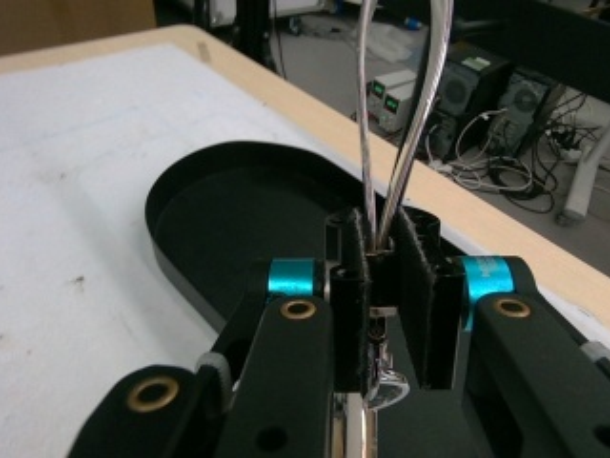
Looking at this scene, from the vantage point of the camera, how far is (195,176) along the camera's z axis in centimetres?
34.5

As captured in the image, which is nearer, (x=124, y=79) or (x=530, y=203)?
(x=124, y=79)

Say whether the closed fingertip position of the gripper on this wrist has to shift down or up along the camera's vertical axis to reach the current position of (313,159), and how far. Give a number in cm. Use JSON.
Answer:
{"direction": "up", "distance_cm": 6.5}

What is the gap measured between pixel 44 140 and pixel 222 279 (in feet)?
0.74

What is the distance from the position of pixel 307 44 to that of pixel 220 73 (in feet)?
5.93

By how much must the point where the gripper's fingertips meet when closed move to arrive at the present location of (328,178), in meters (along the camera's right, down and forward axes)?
(0.004, -0.049, 0.239)

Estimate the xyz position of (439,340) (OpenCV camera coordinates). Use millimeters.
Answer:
(26, 22, 79)

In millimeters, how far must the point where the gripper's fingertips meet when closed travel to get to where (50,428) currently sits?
200

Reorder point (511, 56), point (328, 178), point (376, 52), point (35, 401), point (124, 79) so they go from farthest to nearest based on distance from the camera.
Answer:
point (376, 52) > point (124, 79) > point (328, 178) > point (35, 401) > point (511, 56)

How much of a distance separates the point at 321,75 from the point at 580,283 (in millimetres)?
1781

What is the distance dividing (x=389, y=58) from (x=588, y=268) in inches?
79.54

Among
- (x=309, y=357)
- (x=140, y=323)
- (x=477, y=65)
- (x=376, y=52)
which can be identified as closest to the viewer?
(x=309, y=357)

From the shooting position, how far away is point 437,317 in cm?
7.8

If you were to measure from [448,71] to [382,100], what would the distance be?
31.5 cm

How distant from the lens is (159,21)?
1957 mm

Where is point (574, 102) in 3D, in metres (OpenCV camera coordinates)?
(1.285, -0.605, 1.872)

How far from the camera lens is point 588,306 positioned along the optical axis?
12.25 inches

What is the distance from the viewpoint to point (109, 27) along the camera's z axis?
1.68 m

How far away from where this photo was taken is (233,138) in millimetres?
404

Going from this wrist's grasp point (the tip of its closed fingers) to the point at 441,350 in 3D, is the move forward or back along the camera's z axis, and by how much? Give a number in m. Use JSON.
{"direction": "back", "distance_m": 0.032}

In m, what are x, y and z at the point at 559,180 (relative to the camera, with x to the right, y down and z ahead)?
(1.008, -0.193, 1.564)

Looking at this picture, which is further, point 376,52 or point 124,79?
point 376,52

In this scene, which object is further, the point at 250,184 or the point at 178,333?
the point at 250,184

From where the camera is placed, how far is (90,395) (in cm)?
22.7

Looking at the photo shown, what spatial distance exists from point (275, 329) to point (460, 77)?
1480 mm

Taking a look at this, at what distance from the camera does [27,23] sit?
150.4cm

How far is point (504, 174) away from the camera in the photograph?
5.061 feet
